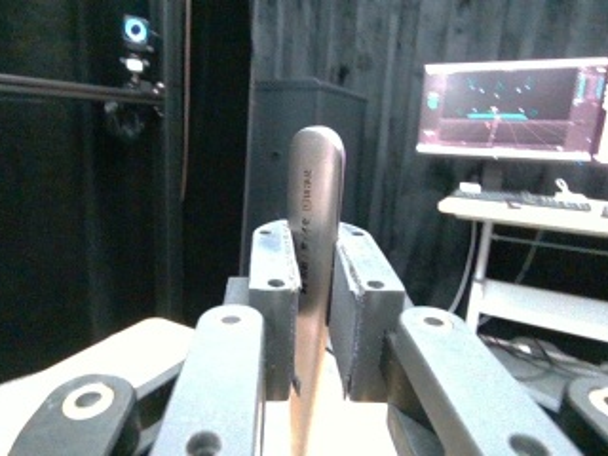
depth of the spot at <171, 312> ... 1630 millimetres.
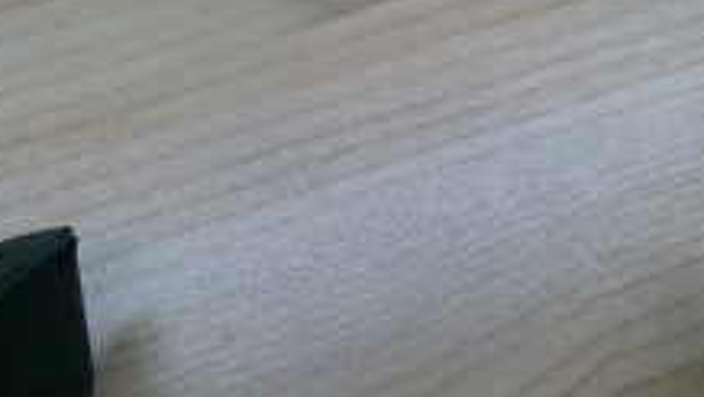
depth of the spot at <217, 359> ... 100 millimetres.
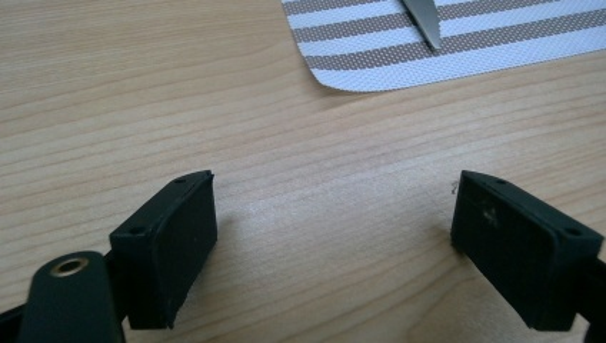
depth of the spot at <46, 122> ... 127 millimetres.
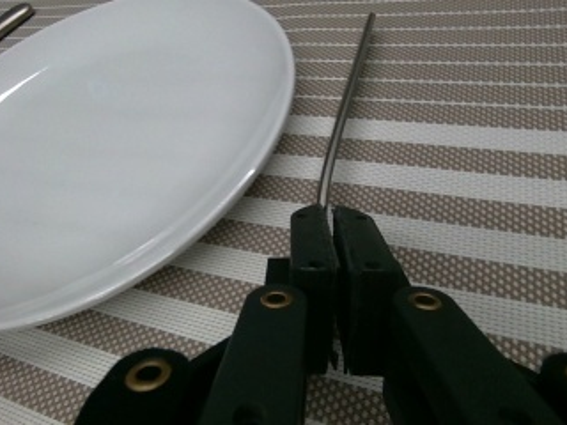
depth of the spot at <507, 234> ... 119 millimetres.
